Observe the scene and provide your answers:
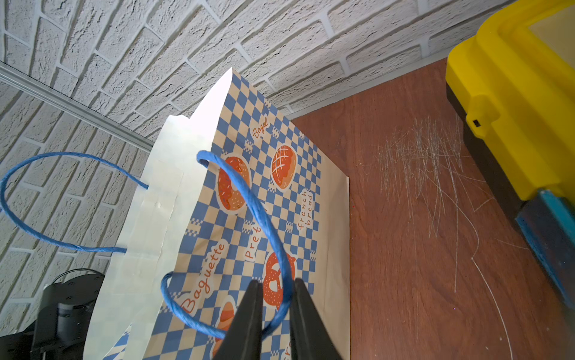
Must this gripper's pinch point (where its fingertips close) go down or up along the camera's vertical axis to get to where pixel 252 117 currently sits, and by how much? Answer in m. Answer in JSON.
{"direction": "up", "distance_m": 0.109}

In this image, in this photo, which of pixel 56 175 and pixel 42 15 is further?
pixel 56 175

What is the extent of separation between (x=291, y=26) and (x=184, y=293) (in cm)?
42.9

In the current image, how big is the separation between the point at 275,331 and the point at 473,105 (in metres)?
0.265

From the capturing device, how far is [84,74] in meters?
0.550

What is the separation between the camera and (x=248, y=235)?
190 mm

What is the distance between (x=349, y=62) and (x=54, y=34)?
2.163 feet

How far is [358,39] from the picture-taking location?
1.277ft

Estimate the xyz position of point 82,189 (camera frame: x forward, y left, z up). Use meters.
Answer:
(0.659, 0.641, -0.038)

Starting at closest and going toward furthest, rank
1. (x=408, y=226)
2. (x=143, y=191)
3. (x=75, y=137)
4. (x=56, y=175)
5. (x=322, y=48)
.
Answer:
(x=143, y=191), (x=408, y=226), (x=322, y=48), (x=56, y=175), (x=75, y=137)

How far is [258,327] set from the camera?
0.220 feet

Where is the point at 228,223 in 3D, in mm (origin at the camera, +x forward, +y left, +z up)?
(177, 44, -38)

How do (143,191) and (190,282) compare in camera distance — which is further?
(143,191)

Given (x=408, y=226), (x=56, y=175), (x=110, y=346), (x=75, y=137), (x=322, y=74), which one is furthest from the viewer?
(x=75, y=137)

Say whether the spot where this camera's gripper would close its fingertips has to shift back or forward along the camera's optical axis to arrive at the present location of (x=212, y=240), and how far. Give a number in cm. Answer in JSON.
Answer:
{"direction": "forward", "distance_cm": 6.9}

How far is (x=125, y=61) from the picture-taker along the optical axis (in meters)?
0.497

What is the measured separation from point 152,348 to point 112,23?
0.557 meters

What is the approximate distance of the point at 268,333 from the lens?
0.100m

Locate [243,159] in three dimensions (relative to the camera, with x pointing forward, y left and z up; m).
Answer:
(0.199, 0.035, 0.016)

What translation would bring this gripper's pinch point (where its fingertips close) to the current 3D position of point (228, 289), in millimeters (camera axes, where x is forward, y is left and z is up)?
(73, 42, -36)

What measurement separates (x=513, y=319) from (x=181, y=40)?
2.139 feet

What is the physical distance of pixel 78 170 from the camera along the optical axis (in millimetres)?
657

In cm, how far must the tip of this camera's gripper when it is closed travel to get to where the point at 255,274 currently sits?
10.3

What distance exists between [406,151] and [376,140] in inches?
2.20

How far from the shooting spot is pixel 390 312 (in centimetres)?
27.3

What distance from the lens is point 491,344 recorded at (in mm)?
214

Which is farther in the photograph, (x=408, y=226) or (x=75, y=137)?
(x=75, y=137)
